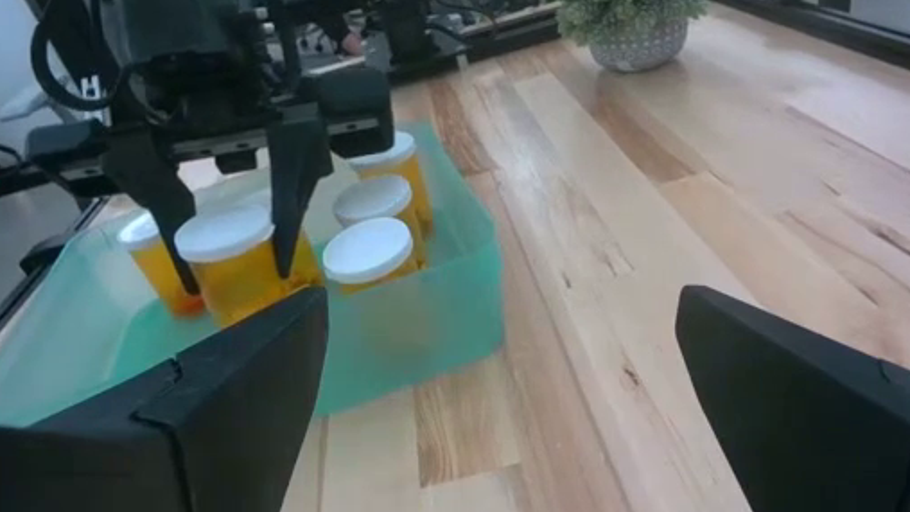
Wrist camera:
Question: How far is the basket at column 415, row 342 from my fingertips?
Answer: ~17 centimetres

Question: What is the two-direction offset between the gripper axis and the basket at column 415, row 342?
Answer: left 3 centimetres, down 10 centimetres

